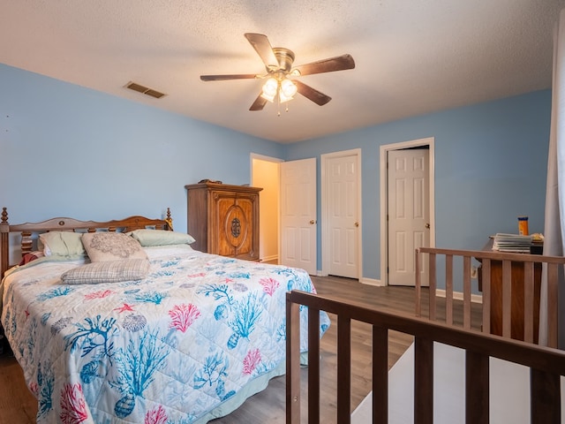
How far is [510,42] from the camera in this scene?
2.05 metres

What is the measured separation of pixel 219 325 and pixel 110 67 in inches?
93.6

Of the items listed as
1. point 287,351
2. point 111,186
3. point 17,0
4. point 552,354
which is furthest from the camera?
point 111,186

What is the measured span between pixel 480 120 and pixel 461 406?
3.12 metres

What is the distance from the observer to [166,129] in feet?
11.1

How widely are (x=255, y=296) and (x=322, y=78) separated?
6.82ft

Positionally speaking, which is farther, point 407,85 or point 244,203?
point 244,203

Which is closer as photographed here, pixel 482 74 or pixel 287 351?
pixel 287 351

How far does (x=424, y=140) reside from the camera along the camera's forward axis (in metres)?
3.62

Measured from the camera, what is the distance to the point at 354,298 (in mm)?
3402

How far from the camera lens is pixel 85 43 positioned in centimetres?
203

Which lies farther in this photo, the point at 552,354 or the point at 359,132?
the point at 359,132

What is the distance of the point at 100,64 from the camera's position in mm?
2320

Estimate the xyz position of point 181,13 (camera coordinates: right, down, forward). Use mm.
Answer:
(-639, -1254, 1731)

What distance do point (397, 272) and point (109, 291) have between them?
367 centimetres

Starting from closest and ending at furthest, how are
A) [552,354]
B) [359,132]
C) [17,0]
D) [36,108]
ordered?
[552,354] → [17,0] → [36,108] → [359,132]

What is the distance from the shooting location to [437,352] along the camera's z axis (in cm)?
186

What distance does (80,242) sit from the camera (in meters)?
2.29

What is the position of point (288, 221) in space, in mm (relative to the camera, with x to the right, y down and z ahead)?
(106, 171, 5047)

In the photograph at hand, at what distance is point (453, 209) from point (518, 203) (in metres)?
0.63

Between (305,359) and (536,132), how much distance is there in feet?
10.9

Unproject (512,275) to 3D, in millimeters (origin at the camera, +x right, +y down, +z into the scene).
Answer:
(1693, 465, 2016)

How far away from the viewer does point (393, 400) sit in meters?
1.48
